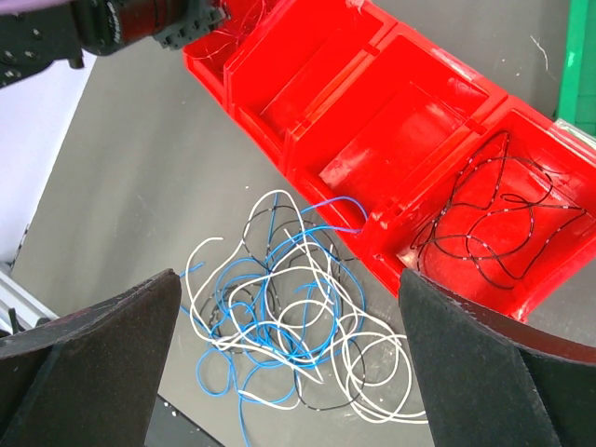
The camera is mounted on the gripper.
<question>Suppose you drive the end effector forward by 420 millimetres. Would you still come up short of the green tray located at (580,36)?
Options: No | Yes</question>
<answer>No</answer>
<question>Robot, how far forward along the gripper's axis is the red tray located at (363,112) from your fingertips?
Options: 520 millimetres | 125 millimetres | 61 millimetres | 255 millimetres</question>
<answer>255 millimetres</answer>
<question>how far left-right is the green tray located at (580,36) relative to the hand
Options: 224 millimetres to the left | 224 millimetres to the right</question>
<answer>224 millimetres to the right</answer>
<question>How much lateral travel brings the tool tip in line with the red tray located at (363,112)?
Options: 73 millimetres to the left | 73 millimetres to the right</question>
<answer>73 millimetres to the right</answer>
